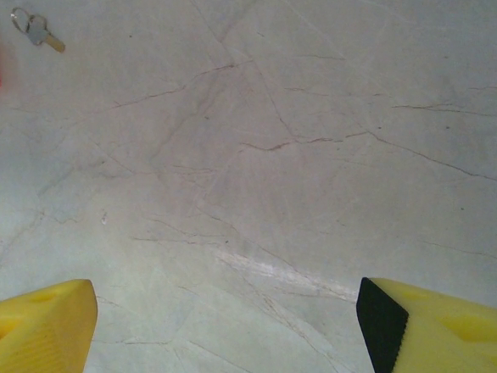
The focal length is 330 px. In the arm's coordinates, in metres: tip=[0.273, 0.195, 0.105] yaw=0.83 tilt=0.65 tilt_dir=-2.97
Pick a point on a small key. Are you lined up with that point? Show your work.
Small key: at (37, 33)
Going straight down, the gripper lands at: (319, 224)
Gap right in the picture ≈ -0.243 m
Gap up in the picture ≈ 0.141 m
Picture right, in the arm's axes = (cos(yaw), sin(yaw)) = (cos(0.83), sin(0.83)) = (0.675, 0.738)
Picture up, in the arm's axes = (-sin(yaw), cos(yaw)) = (-0.738, 0.675)
Move = gap right × picture right + gap up × picture up = -0.243 × (0.675, 0.738) + 0.141 × (-0.738, 0.675) = (-0.268, -0.084) m
Target = tip + move = (0.273, 0.195) + (-0.268, -0.084) = (0.005, 0.111) m
Distance to move = √((-0.268)² + (-0.084)²) = 0.281 m
Lined up (within 0.02 m)? 0.281 ≥ 0.02, so no
